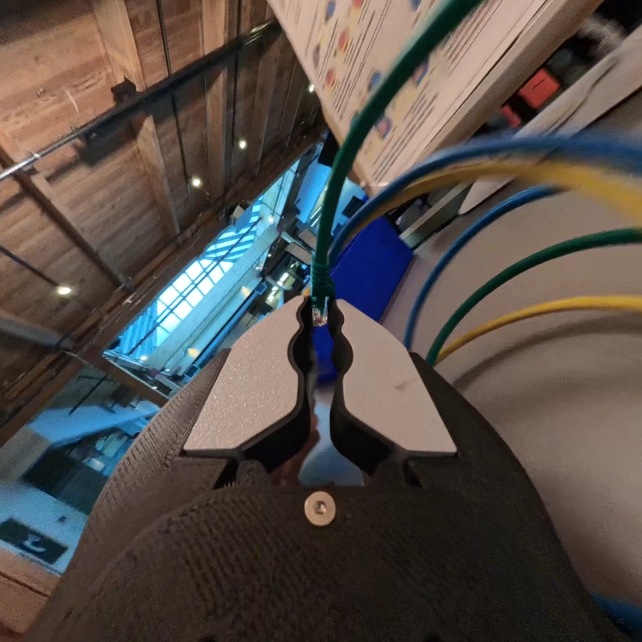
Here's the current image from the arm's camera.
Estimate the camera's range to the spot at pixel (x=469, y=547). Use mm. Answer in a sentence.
From the viewpoint of this photo, the spot at pixel (x=469, y=547) is 45 millimetres away.
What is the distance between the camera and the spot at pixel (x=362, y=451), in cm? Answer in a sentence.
The spot at pixel (x=362, y=451) is at a depth of 7.1 centimetres.
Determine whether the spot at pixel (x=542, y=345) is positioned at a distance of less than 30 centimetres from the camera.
Yes
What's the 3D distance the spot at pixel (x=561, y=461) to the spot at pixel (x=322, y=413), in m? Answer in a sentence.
As the crow flies, the spot at pixel (x=561, y=461) to the spot at pixel (x=322, y=413) is 0.284 metres.
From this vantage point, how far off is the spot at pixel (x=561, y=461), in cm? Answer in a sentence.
The camera sees the spot at pixel (x=561, y=461) at a depth of 11.1 centimetres.
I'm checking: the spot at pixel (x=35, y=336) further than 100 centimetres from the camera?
Yes
